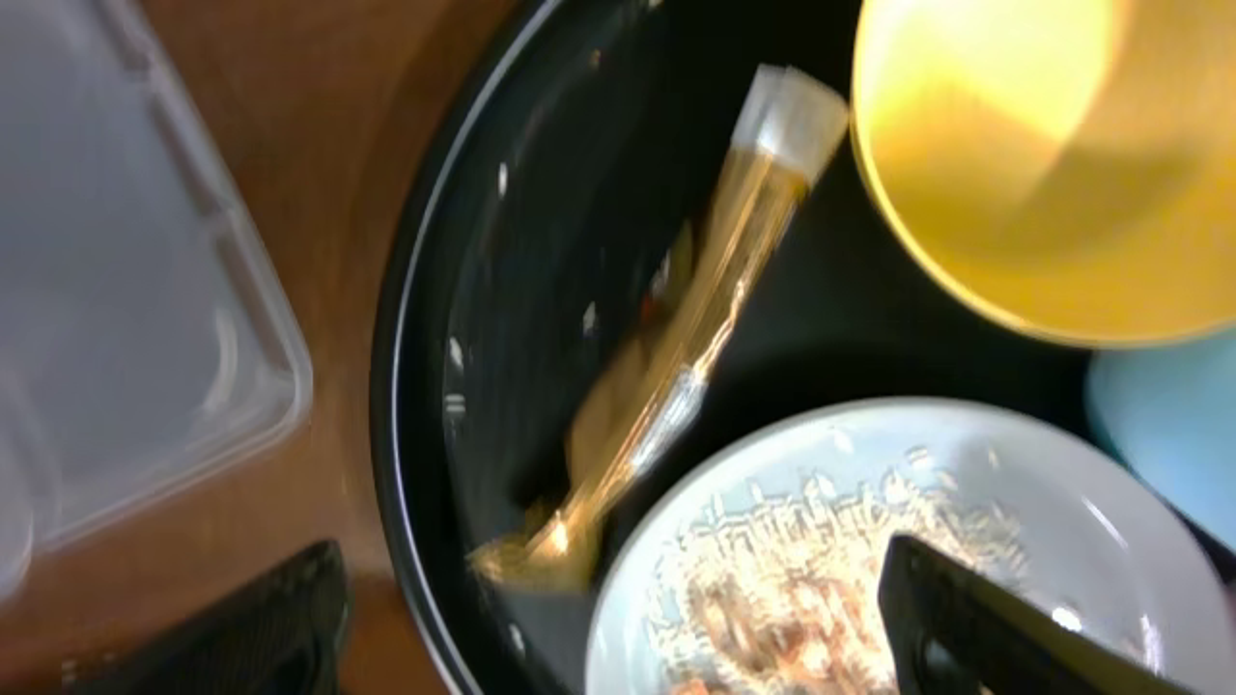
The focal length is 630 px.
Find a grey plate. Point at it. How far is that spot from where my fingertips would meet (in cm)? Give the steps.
Where the fingertips would meet: pixel (614, 571), depth ≈ 9.5 cm
Grey plate: pixel (848, 522), depth ≈ 19.4 cm
Forward = object depth − fingertip depth = 19.4 − 9.5 = 9.9 cm
Right of the fingertips ≈ 7.2 cm
Down from the fingertips ≈ 2.0 cm
Distance = √(forward² + right² + down²) = √(9.9² + 7.2² + 2.0²) = 12.4 cm
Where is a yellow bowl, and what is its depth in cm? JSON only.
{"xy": [1045, 157], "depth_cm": 17.2}
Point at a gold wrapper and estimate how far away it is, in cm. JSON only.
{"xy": [674, 367], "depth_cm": 16.2}
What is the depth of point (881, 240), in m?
0.185
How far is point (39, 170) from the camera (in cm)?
20.5
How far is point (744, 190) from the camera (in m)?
0.152
